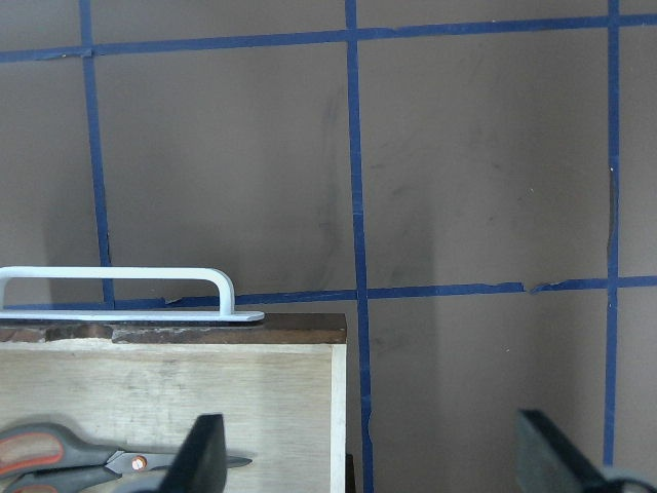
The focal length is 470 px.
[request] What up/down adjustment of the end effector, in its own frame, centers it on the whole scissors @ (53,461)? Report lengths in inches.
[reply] down: 4.5 inches
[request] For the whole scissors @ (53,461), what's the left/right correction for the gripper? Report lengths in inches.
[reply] left: 8.4 inches
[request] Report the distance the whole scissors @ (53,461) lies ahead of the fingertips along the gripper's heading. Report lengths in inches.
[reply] ~6.9 inches
